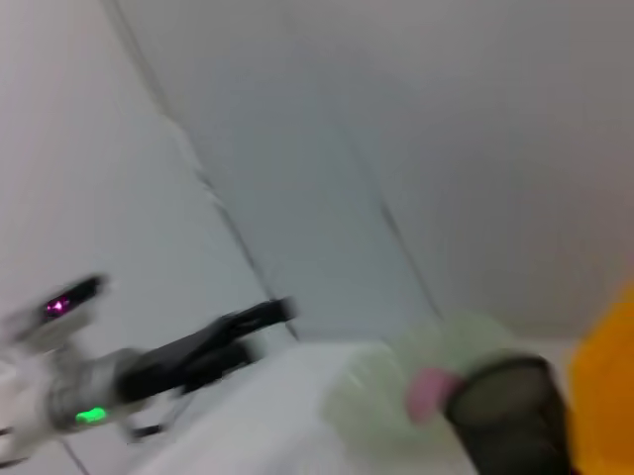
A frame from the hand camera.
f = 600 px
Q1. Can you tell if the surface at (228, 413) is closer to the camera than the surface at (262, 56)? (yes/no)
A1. no

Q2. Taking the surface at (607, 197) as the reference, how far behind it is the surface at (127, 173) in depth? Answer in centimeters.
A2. approx. 46.8 cm

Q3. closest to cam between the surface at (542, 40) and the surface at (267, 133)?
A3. the surface at (542, 40)

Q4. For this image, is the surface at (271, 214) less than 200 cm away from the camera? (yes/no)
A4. yes

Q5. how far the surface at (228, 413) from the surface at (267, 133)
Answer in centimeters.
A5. approx. 41.3 cm

